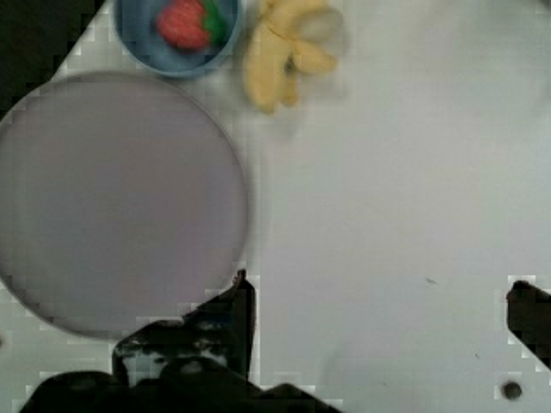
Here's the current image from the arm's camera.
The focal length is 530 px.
Comparing point (520,314) with point (350,123), the nearer to the camera is point (520,314).
The distance between the lens and point (460,351) is 46.5 centimeters.
Measured from the camera, point (539,128) is 47.4 centimeters away.
The depth of point (350,319) is 46.0 centimeters.
The depth of point (543,267) is 47.1 centimeters.
